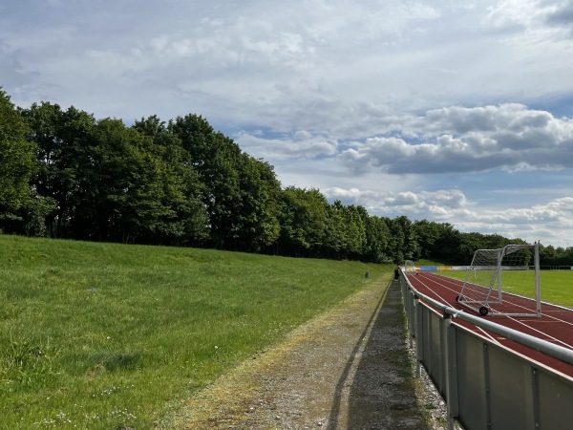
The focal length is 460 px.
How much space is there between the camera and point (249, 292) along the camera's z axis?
22.7 metres

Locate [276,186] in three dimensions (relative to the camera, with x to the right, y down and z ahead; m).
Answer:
(-1.70, -4.77, 78.12)

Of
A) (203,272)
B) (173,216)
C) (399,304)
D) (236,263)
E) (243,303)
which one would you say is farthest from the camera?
(173,216)

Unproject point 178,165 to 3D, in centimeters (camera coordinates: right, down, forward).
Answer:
(-1363, -618, 5803)

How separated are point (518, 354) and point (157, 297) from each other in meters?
16.3

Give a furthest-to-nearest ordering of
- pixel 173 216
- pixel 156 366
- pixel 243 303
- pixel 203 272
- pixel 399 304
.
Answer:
pixel 173 216 > pixel 203 272 > pixel 399 304 > pixel 243 303 > pixel 156 366

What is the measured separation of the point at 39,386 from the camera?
729 cm

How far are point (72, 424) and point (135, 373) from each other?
2.67 meters

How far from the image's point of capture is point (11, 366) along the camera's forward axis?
807cm

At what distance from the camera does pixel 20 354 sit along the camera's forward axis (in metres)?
8.60

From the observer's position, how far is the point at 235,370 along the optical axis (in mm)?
8672

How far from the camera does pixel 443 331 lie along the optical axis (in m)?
5.37

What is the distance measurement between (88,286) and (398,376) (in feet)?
47.1

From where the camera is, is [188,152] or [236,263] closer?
[236,263]

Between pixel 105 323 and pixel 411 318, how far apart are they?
27.3 ft

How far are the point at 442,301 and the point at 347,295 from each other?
5304 millimetres

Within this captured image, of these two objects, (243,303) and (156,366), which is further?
(243,303)

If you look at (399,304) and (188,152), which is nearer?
(399,304)

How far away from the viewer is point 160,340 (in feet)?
35.8

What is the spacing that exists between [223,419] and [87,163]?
47900 millimetres

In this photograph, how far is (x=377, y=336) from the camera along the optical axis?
1271 cm

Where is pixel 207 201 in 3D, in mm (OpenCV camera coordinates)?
(-10970, -1928, 64250)

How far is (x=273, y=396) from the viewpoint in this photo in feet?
23.1
